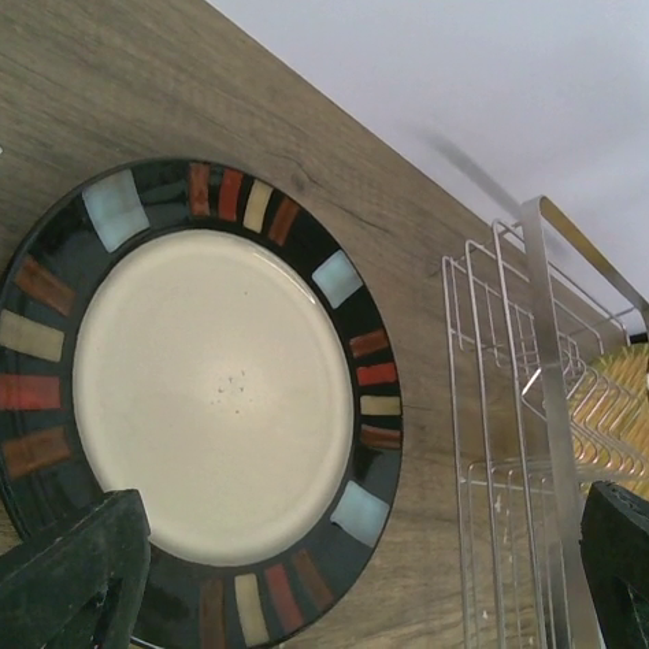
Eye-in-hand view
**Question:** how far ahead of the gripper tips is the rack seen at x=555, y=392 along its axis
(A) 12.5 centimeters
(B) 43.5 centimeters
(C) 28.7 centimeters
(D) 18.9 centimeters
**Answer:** D

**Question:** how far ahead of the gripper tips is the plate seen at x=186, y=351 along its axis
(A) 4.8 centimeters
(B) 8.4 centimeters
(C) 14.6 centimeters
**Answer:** C

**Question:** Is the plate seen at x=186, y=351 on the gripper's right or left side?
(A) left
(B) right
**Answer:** A

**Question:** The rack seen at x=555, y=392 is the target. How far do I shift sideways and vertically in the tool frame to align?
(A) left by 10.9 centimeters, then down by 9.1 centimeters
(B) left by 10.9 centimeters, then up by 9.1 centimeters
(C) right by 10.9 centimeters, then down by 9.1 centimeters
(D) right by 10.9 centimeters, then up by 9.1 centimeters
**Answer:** C

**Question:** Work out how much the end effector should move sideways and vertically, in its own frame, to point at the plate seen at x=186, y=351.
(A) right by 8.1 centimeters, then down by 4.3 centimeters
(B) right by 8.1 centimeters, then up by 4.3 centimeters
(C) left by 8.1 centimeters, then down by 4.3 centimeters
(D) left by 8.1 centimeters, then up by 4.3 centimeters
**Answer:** C

